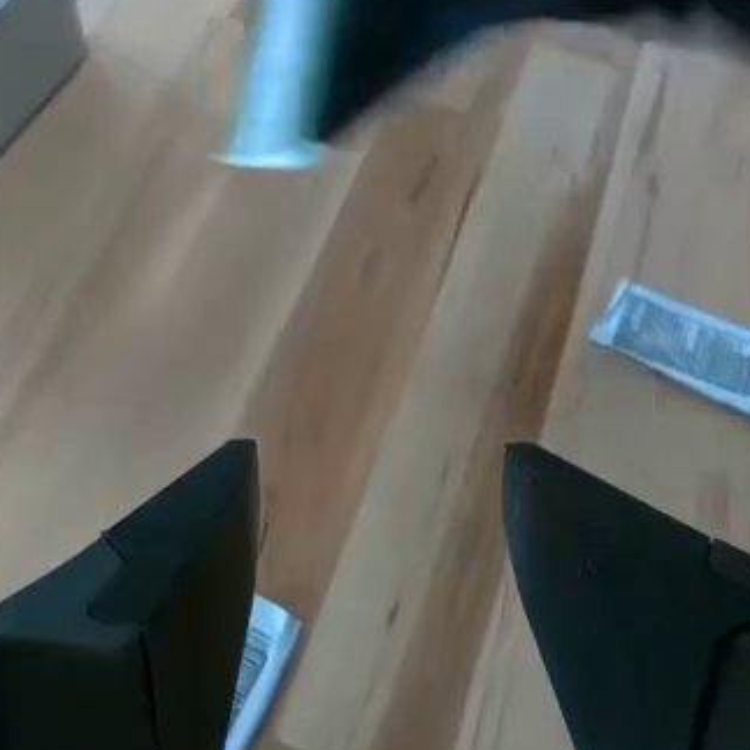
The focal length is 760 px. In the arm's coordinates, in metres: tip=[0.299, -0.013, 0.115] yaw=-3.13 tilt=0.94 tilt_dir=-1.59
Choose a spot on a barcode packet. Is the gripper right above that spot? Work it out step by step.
Barcode packet: at (275, 628)
Where the gripper would land: (346, 654)
Gap right in the picture ~ -0.020 m
Gap up in the picture ~ 0.006 m
Picture right, in the arm's axes = (cos(yaw), sin(yaw)) = (cos(-3.13), sin(-3.13)) = (-1.000, -0.012)
Picture up, in the arm's axes = (-sin(yaw), cos(yaw)) = (0.012, -1.000)
Move = gap right * picture right + gap up * picture up = -0.020 * (-1.000, -0.012) + 0.006 * (0.012, -1.000) = (0.020, -0.006) m
Goal = tip + move = (0.299, -0.013) + (0.020, -0.006) = (0.319, -0.019) m
Length of the move = sqrt(0.020**2 + (-0.006)**2) = 0.021 m
Lined up (within 0.02 m)? 0.021 >= 0.02, so no
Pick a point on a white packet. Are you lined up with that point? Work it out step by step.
White packet: at (727, 361)
Where the gripper would land: (346, 654)
Gap right in the picture ~ 0.125 m
Gap up in the picture ~ 0.088 m
Picture right, in the arm's axes = (cos(yaw), sin(yaw)) = (cos(-3.13), sin(-3.13)) = (-1.000, -0.012)
Picture up, in the arm's axes = (-sin(yaw), cos(yaw)) = (0.012, -1.000)
Move = gap right * picture right + gap up * picture up = 0.125 * (-1.000, -0.012) + 0.088 * (0.012, -1.000) = (-0.124, -0.089) m
Goal = tip + move = (0.299, -0.013) + (-0.124, -0.089) = (0.175, -0.102) m
Length of the move = sqrt((-0.124)**2 + (-0.089)**2) = 0.153 m
Lined up (within 0.02 m)? 0.153 >= 0.02, so no
